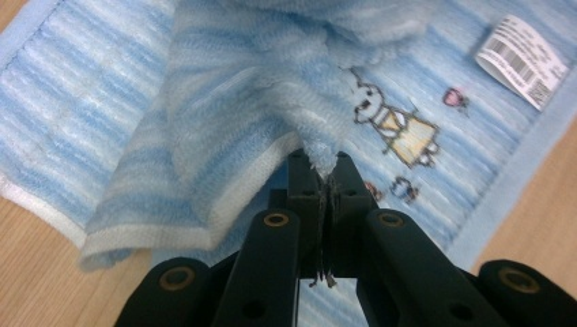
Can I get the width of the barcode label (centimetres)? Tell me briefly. I'd estimate 4.0 cm.
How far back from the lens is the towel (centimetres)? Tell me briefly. About 11.7 cm.
